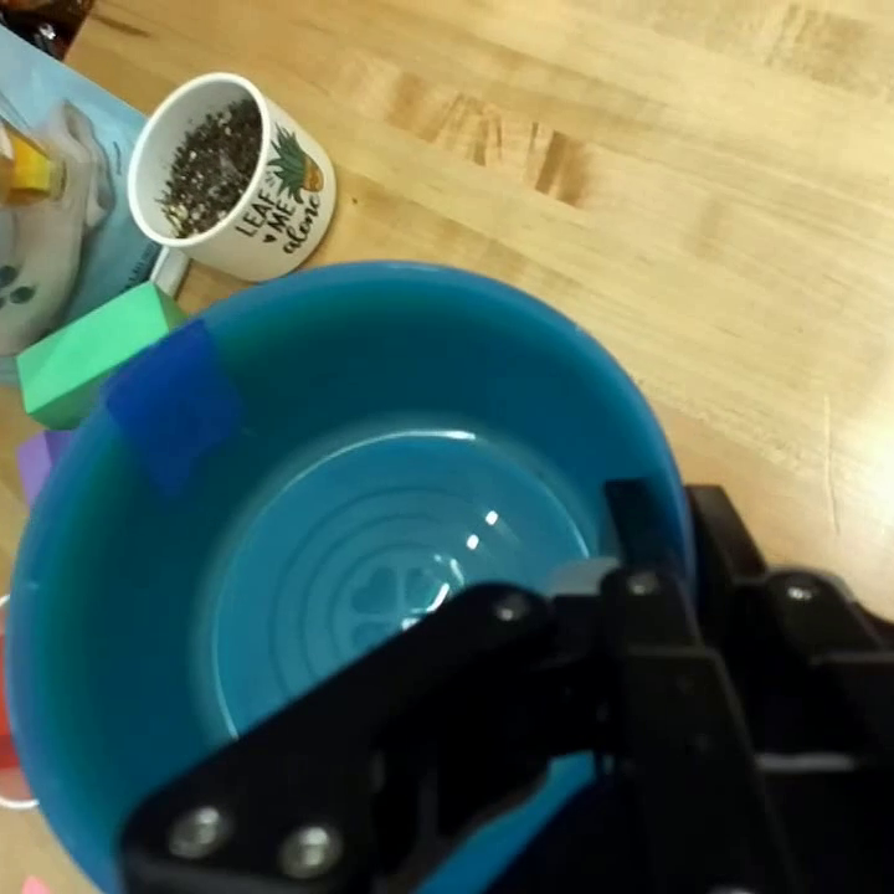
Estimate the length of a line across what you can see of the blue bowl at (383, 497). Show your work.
True size ~ 12.8 cm
Edge pixels: (7, 684), (612, 360)
Apparent size = sqrt((612 - 7)**2 + (684 - 360)**2) = 686 px
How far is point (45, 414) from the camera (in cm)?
41.7
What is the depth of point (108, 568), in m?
0.190
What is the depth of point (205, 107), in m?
0.423
